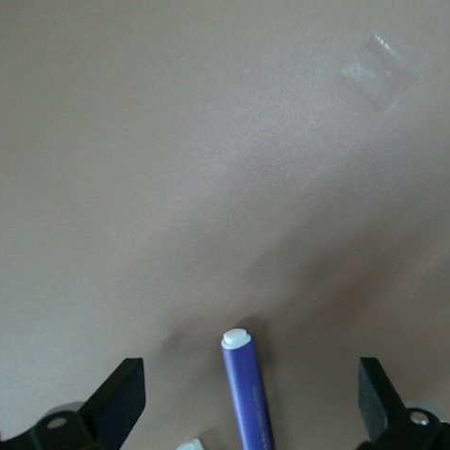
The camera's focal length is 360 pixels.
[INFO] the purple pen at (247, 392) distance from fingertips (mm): 17
